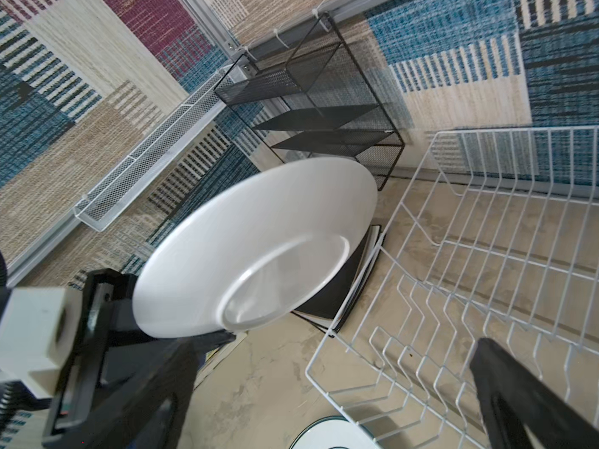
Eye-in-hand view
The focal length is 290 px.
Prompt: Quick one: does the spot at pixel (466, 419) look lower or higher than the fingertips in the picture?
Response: Lower

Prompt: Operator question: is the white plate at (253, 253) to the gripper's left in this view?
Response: Yes

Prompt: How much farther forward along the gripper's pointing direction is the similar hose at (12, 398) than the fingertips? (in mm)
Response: About 53 mm

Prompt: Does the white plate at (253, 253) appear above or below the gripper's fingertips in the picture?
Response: Above

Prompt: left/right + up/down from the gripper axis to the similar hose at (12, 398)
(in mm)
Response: Left by 211 mm, down by 109 mm

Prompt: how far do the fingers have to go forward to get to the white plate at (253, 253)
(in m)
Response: About 0.078 m

